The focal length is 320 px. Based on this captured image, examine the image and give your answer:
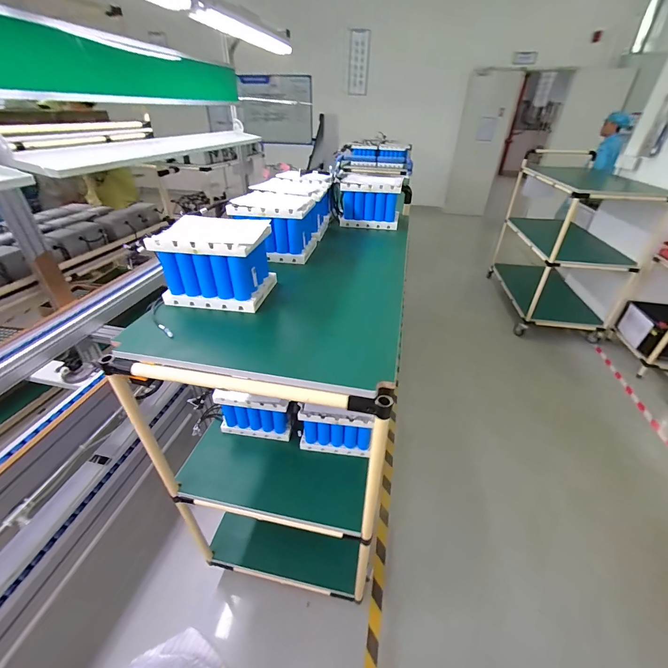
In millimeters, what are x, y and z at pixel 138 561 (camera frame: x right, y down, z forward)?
(-764, 887, 1267)

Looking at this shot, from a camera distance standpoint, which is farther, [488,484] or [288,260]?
[488,484]

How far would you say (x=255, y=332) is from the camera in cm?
76.4

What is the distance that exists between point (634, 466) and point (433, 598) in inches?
52.69

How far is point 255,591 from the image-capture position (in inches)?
48.33

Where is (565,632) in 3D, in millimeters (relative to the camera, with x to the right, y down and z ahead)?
(737, 948, 1032)

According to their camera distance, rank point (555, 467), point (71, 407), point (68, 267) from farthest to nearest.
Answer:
point (555, 467), point (68, 267), point (71, 407)

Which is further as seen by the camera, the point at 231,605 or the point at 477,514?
the point at 477,514

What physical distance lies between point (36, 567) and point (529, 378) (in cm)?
253.0

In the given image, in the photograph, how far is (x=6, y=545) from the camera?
982 mm

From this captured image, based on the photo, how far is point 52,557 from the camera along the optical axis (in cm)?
92.7

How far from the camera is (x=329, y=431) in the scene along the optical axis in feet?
3.286

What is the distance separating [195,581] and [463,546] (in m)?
1.057

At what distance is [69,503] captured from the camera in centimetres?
109.1

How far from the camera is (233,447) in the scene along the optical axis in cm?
104.1

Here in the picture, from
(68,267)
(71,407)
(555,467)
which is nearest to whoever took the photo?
(71,407)

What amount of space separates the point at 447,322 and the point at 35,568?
2480 mm

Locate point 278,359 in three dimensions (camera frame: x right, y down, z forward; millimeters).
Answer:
(-126, 58, 732)

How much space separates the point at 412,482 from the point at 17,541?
142.9cm

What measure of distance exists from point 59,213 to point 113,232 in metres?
0.313

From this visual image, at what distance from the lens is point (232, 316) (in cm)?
78.6

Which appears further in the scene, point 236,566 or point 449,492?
point 449,492

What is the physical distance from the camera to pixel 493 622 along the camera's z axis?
3.745 ft
